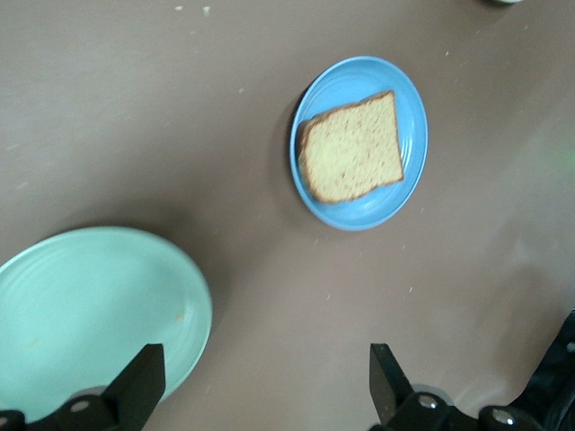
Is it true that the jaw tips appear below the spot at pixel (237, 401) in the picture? No.
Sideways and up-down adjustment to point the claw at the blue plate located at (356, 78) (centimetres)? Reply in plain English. That's 8.8 centimeters right and 20.7 centimeters up.
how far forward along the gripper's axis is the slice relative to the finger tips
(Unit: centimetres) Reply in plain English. It's 25.2 centimeters.
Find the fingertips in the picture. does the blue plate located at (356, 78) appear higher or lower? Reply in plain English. The blue plate located at (356, 78) is higher in the picture.
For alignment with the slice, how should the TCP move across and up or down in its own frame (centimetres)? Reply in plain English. Needs 8.0 centimeters right and 11.4 centimeters up to point at the slice.
